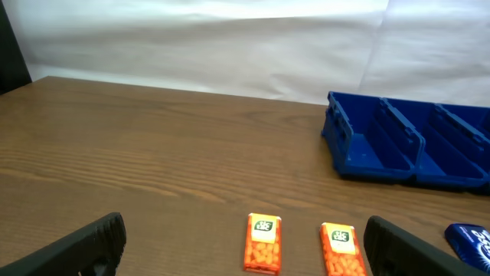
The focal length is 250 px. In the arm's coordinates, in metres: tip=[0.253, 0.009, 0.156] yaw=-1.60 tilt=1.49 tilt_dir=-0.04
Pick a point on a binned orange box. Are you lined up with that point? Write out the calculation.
Binned orange box: pixel (262, 245)
Where the gripper would land, going straight down: below the image
Error right in the image ≈ 0.031 m
Error up in the image ≈ 0.101 m
Image right, in the arm's axes = (cos(yaw), sin(yaw)) = (cos(-1.60), sin(-1.60)) = (-0.029, -1.000)
Image up, in the arm's axes = (-sin(yaw), cos(yaw)) = (1.000, -0.029)
Move = error right × image right + error up × image up = 0.031 × (-0.029, -1.000) + 0.101 × (1.000, -0.029) = (0.100, -0.034) m
Goal = tip + move = (0.253, 0.009) + (0.100, -0.034) = (0.353, -0.025) m
Length of the move = √(0.100² + (-0.034)²) = 0.106 m
Lined up (within 0.02 m)? 0.106 ≥ 0.02, so no
